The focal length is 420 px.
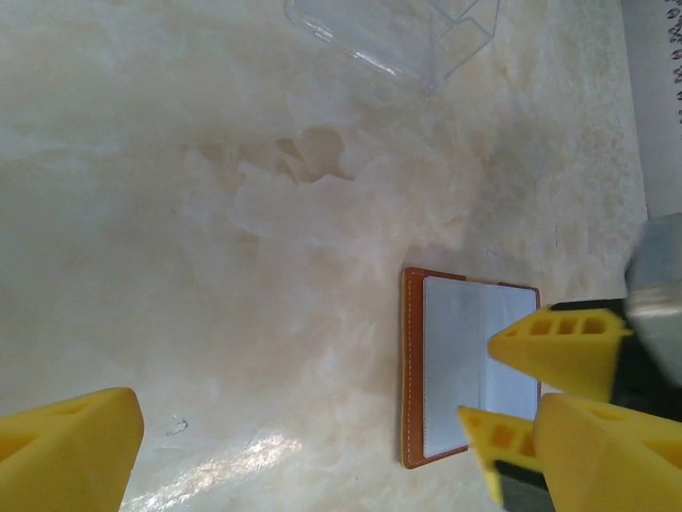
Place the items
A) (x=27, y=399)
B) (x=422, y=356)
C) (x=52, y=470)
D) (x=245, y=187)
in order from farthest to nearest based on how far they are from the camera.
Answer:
1. (x=422, y=356)
2. (x=245, y=187)
3. (x=27, y=399)
4. (x=52, y=470)

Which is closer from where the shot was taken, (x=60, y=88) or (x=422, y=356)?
(x=60, y=88)

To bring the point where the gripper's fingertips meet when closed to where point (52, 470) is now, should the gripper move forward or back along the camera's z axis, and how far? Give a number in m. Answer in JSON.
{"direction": "back", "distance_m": 0.027}

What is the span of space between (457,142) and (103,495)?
0.265m

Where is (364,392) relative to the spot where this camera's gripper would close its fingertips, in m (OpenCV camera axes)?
(0.014, 0.030, 0.111)

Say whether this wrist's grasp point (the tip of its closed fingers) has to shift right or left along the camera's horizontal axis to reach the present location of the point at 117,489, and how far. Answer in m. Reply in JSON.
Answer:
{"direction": "left", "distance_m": 0.046}

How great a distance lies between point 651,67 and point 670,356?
2.331 ft

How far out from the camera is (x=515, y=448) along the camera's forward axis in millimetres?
165

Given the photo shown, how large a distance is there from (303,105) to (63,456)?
166 millimetres

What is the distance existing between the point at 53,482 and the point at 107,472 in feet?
0.053

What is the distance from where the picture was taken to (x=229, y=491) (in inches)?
6.15

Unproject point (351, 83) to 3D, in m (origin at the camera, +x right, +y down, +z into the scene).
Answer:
(0.009, -0.091, 0.216)

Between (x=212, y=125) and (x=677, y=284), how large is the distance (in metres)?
0.161

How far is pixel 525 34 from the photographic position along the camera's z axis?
14.32 inches

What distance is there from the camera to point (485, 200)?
0.295 metres

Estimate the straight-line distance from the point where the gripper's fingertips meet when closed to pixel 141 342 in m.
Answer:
0.081

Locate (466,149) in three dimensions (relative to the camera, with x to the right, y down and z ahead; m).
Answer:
(0.090, -0.074, 0.284)

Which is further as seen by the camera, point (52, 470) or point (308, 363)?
point (308, 363)

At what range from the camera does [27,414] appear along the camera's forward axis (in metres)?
0.077

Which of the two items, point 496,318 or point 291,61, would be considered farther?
point 496,318

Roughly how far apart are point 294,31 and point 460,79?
5.57 inches

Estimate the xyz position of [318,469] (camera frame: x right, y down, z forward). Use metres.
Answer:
(-0.007, 0.092, 0.183)

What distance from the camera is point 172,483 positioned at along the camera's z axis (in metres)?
0.143

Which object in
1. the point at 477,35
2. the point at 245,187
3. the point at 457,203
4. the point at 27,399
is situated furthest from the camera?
the point at 477,35

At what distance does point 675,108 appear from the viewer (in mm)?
606

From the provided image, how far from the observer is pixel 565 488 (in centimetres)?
8.3

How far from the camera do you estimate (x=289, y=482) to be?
0.173 metres
